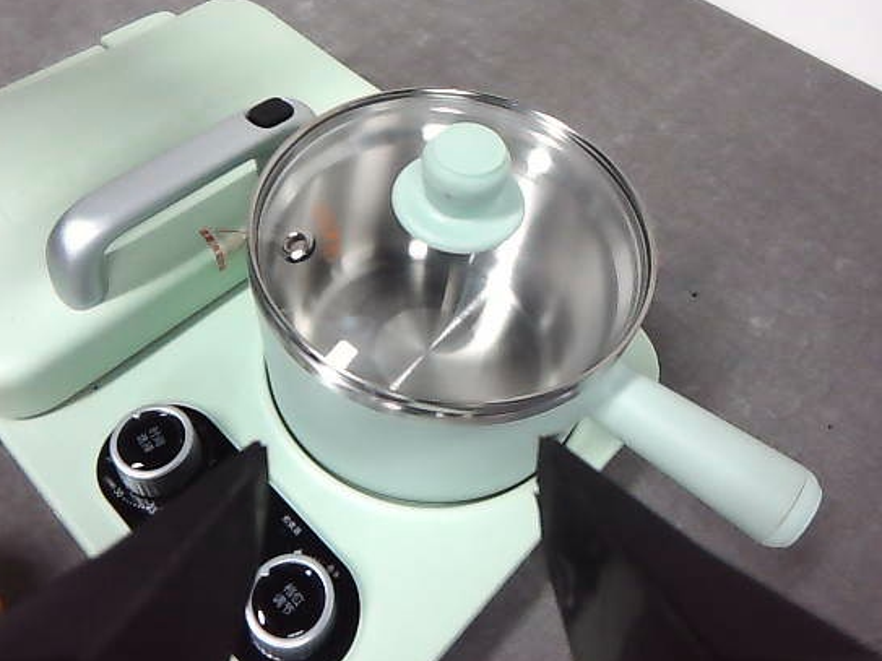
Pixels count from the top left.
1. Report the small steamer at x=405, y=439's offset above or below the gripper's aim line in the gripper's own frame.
Go 2.8 in down.
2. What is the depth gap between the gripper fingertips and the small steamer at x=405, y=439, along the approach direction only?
It's 4.7 in.
